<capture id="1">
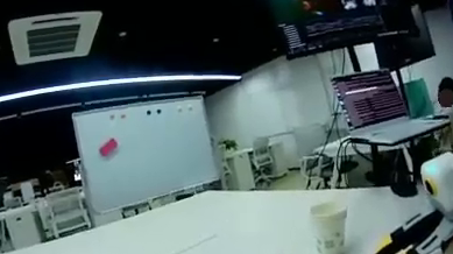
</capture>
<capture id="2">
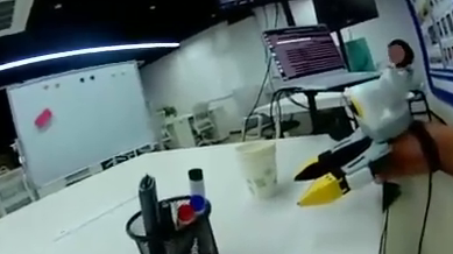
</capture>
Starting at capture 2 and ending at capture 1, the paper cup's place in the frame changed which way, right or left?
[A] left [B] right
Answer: B
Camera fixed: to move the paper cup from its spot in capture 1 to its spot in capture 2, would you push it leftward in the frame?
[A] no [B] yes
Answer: B
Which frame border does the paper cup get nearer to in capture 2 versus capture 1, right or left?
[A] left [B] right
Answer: A
